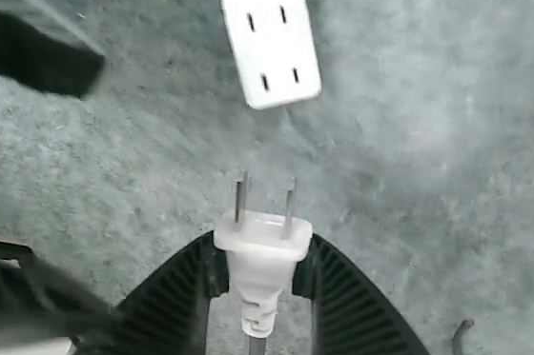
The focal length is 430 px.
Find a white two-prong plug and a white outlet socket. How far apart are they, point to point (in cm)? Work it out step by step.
White two-prong plug: pixel (261, 235), depth ≈ 12.7 cm
White outlet socket: pixel (270, 39), depth ≈ 16.0 cm
Gap in the image plane ≈ 6.9 cm
Depth gap = 16.0 - 12.7 = 3.3 cm
Distance = sqrt(gap in the image plane^2 + depth gap^2) = sqrt(6.9^2 + 3.3^2) = 7.6 cm
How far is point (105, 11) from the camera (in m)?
0.170
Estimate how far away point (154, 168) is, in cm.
19.8
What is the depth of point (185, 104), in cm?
18.6
